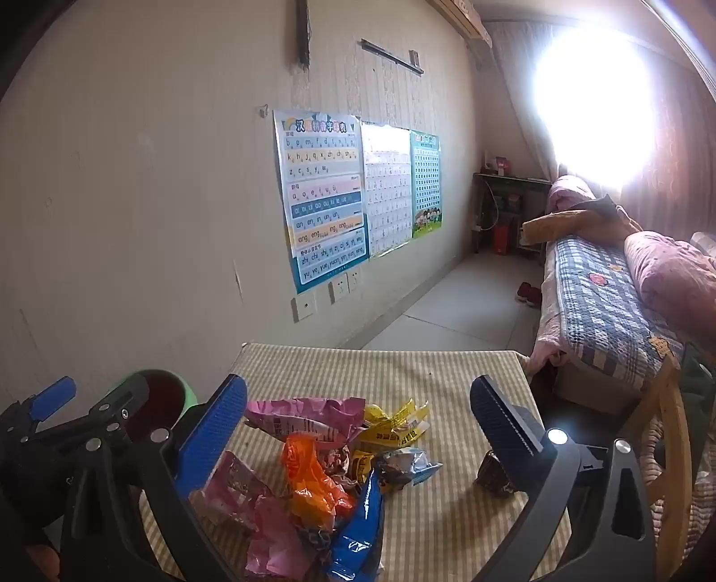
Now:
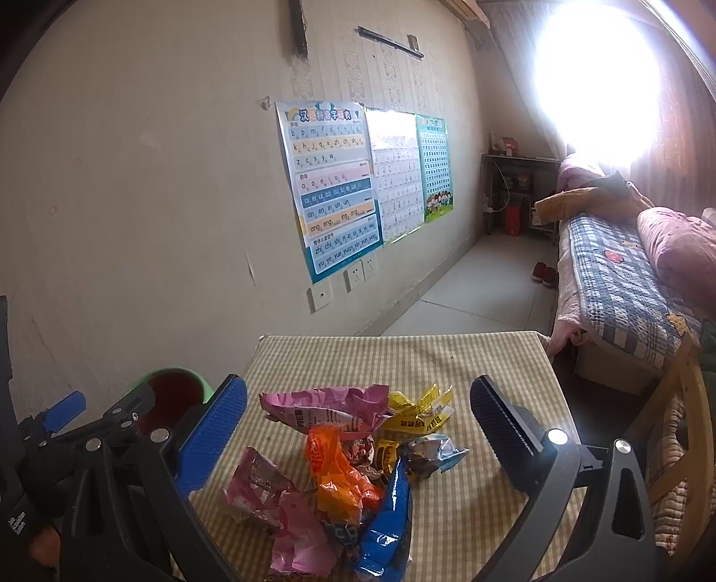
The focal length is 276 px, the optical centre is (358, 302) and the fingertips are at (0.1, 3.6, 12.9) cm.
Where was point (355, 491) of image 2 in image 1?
[329, 499]
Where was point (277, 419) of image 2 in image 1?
[256, 425]
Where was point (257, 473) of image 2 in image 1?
[235, 477]
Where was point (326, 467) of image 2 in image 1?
[301, 474]
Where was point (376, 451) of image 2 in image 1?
[351, 461]
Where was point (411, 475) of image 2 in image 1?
[384, 486]
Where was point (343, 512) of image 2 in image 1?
[317, 518]
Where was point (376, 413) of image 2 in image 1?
[352, 425]
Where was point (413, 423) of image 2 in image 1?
[389, 436]
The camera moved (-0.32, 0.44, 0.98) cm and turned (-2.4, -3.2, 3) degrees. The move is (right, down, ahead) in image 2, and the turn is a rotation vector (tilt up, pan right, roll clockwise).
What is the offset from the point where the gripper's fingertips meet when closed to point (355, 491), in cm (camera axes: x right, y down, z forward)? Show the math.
Same point in image 1: (329, 499)
Lens distortion: too large to triangulate
Estimated depth ≈ 18.4 cm
Right of the camera ≈ -0.2 cm
Down from the camera ≈ 15.2 cm
Offset = (right, down, depth) − fingertips = (-0.2, 15.2, 18.4) − (0.1, 3.6, 12.9) = (-0.3, 11.6, 5.5) cm
If I closed now, would that point be between the fingertips? no
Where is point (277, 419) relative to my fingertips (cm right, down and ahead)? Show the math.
Same point in image 1: (256, 425)
Lens distortion: too large to triangulate
Estimated depth ≈ 27.4 cm
Right of the camera ≈ -8.8 cm
Down from the camera ≈ 12.8 cm
Offset = (right, down, depth) − fingertips = (-8.8, 12.8, 27.4) − (0.1, 3.6, 12.9) = (-8.9, 9.2, 14.5) cm
If I closed now, would that point be between the fingertips? no
